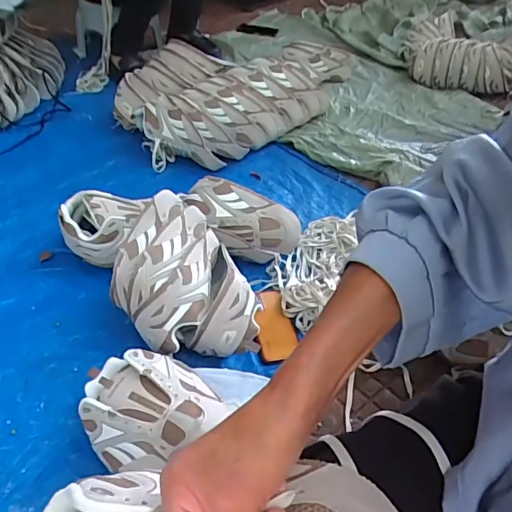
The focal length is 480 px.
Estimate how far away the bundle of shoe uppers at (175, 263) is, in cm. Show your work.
Opposite edges: (154, 195), (256, 351)
Actual span ≈ 32.7 cm
Span in pixels = sqrt((256 - 154)^2 + (351 - 195)^2) = 186 px
Depth = focal length * actual span / span in pixels = 480 * 32.7 / 186 = 84.4 cm
